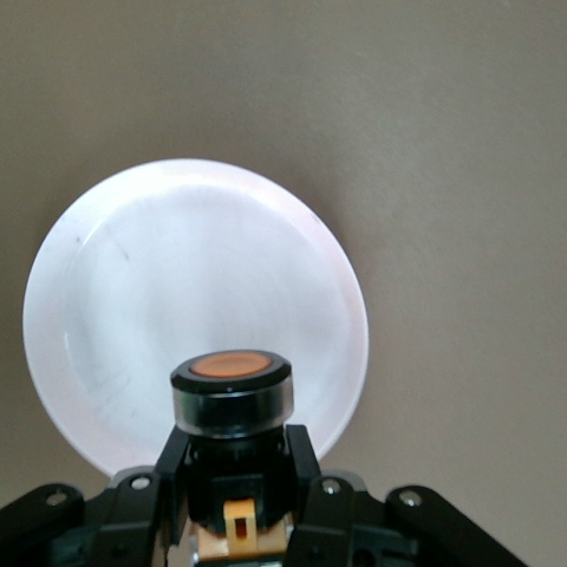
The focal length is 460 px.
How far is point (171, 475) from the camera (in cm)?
12.6
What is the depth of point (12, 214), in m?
0.257
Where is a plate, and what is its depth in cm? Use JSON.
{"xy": [180, 260], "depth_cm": 24.5}
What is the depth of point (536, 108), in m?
0.221
